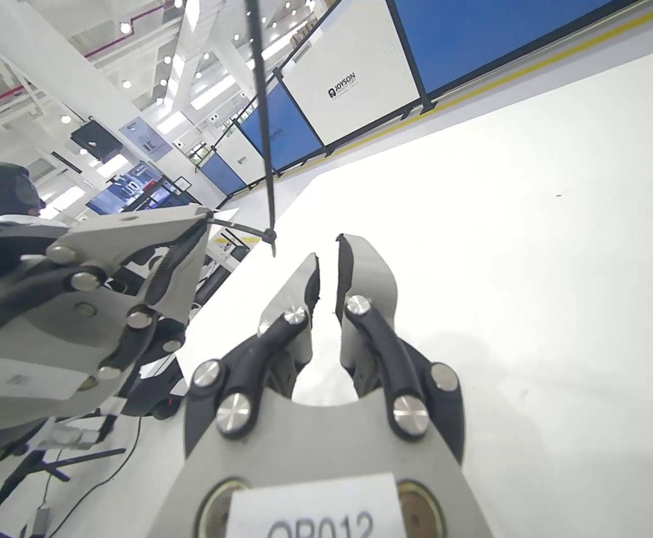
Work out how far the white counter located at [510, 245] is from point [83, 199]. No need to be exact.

About 224 inches.

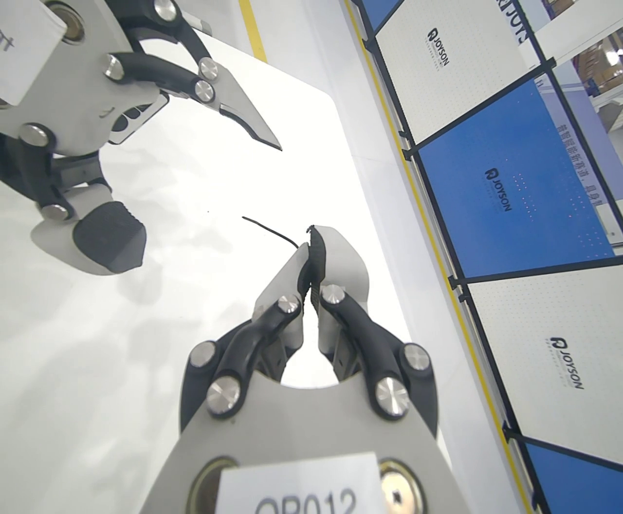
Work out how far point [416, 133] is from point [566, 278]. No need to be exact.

About 69 inches.

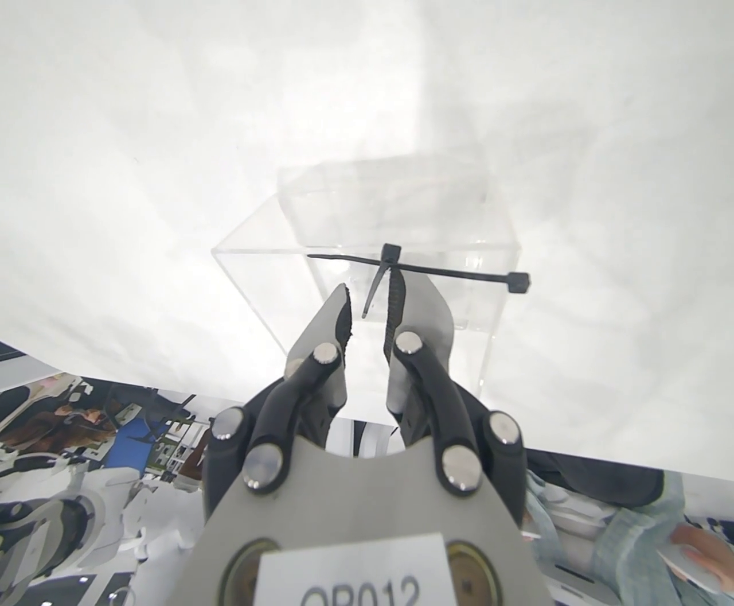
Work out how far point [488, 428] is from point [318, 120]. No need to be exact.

About 4 inches.

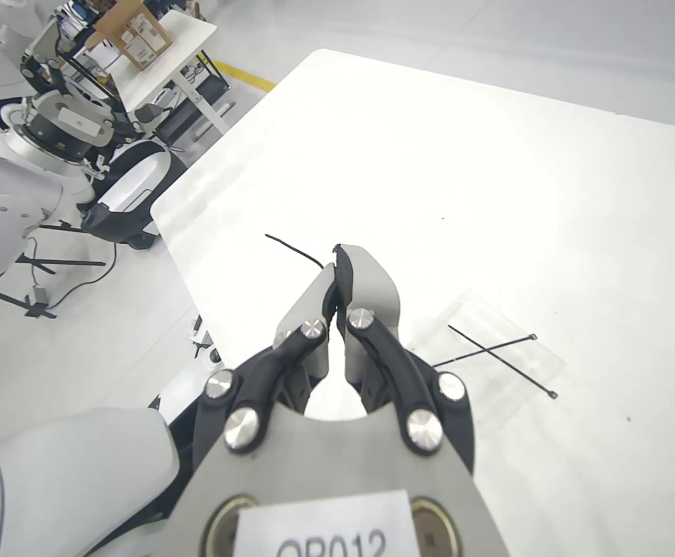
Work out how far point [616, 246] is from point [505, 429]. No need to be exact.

About 8 inches.

